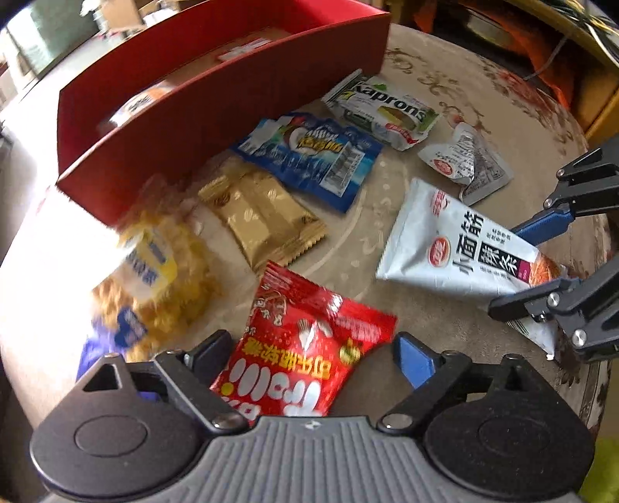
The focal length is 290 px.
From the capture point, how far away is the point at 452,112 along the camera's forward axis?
0.695ft

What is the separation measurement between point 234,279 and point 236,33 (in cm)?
29.8

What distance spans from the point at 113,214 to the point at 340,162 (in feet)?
0.522

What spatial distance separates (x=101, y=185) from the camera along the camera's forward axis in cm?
13.9

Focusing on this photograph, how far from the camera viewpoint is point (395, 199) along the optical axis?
180 mm

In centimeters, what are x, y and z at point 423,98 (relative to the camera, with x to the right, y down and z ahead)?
(10.1, -15.6, 21.6)

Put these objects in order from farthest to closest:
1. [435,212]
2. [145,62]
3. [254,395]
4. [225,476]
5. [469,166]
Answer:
[145,62], [469,166], [435,212], [254,395], [225,476]

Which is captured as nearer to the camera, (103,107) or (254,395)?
(254,395)

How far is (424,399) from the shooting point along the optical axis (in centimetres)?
6.9

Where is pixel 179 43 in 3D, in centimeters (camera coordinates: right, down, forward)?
(-14.4, -24.5, 21.6)

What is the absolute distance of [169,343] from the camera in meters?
0.132

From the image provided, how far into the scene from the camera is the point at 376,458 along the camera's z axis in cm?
4.8

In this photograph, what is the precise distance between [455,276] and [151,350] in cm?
15.9

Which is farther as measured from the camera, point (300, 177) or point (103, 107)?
point (103, 107)

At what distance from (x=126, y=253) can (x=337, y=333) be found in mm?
116

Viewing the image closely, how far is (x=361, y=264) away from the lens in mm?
165

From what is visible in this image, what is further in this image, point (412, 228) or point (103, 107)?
point (103, 107)

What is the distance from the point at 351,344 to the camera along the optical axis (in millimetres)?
130

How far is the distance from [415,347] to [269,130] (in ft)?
0.554

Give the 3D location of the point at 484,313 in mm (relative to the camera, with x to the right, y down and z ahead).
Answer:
(107, 27, 155)

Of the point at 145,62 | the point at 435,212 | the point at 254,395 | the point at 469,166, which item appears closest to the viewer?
the point at 254,395

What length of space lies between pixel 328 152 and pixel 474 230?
0.335 feet

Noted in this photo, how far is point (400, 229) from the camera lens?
5.88 inches
